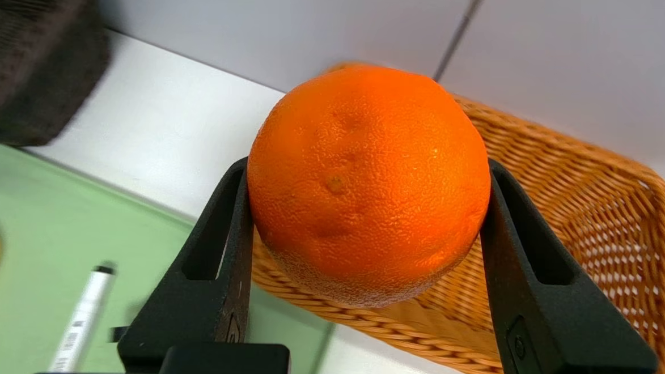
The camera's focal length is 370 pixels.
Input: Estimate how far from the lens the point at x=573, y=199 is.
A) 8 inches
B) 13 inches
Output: B
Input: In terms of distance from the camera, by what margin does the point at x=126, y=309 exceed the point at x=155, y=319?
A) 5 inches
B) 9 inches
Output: B
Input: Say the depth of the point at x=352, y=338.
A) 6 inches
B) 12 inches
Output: B
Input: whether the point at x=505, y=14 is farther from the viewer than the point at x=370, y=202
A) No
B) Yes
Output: B
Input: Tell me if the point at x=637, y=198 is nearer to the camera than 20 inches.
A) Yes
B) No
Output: A
